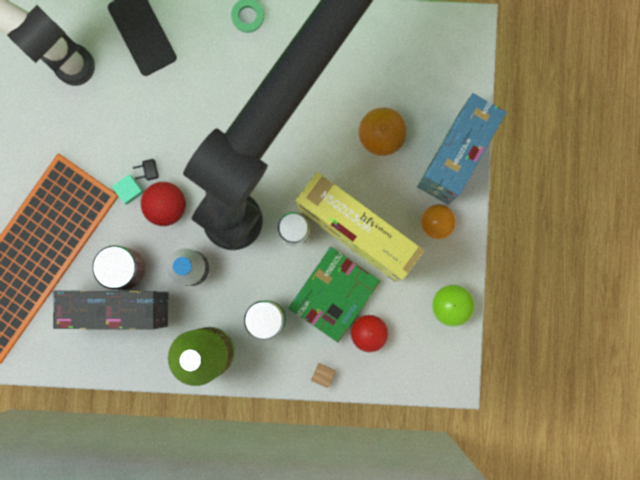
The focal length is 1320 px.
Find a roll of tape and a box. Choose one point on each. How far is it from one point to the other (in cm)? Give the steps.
Roll of tape: at (249, 26), depth ≈ 230.3 cm
Box: at (110, 310), depth ≈ 211.2 cm
Gap across the image ≈ 53.0 cm
Depth gap = 230.3 − 211.2 = 19.1 cm
Total distance = √(gap across the image² + depth gap²) = √(53.0² + 19.1²) = 56.3 cm
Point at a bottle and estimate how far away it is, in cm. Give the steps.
Pixel: (200, 355)
Opposite edges: (185, 332), (215, 377)
Apparent span = √((215 − 185)² + (377 − 332)²) = 54 px
Actual span ≈ 8.4 cm
Distance = focal length × actual span / apparent span = 1320 × 8.4 / 54 = 205.3 cm
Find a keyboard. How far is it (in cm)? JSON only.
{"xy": [46, 242], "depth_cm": 229.2}
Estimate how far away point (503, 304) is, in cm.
301.7
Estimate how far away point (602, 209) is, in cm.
302.4
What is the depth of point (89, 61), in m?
2.287
